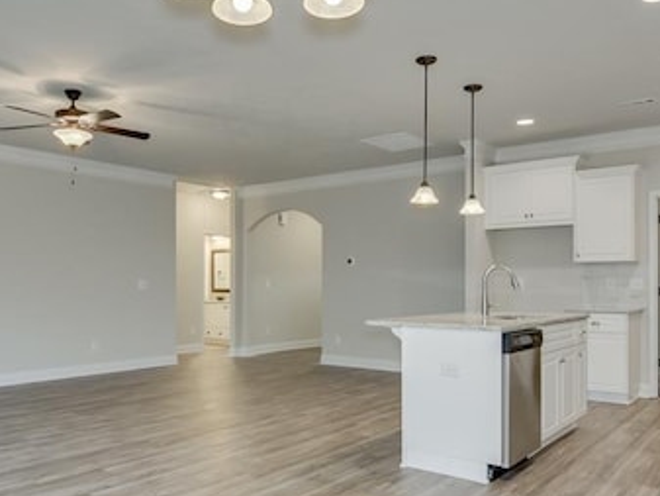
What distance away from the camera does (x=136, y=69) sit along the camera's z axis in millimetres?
4546

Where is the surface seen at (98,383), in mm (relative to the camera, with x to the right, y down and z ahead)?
(-2730, 1605, 7111)

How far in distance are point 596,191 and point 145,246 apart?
5737 mm

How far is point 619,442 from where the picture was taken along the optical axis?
443 cm

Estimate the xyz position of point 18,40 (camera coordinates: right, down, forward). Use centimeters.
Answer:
(-199, -132, 398)

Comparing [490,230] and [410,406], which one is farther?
[490,230]

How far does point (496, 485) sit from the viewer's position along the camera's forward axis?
3509mm

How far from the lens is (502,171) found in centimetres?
672

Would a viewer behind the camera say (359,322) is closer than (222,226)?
Yes

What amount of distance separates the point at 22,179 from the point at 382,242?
4.50 metres

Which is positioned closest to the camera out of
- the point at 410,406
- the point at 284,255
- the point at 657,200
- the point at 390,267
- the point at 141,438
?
the point at 410,406

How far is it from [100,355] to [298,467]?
4890 millimetres

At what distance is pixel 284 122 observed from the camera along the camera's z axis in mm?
6010

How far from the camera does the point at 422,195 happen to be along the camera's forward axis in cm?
457

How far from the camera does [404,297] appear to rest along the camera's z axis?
8.01 metres

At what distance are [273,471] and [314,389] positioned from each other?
9.68ft

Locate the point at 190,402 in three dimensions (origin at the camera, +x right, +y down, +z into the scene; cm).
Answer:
(-138, 154, 597)

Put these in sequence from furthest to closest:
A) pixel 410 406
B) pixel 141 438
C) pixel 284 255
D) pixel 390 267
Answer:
1. pixel 284 255
2. pixel 390 267
3. pixel 141 438
4. pixel 410 406

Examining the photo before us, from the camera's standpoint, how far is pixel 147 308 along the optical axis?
846 cm

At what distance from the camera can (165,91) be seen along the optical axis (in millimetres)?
5053

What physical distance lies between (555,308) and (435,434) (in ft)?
11.2

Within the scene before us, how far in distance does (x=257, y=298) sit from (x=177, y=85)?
556cm
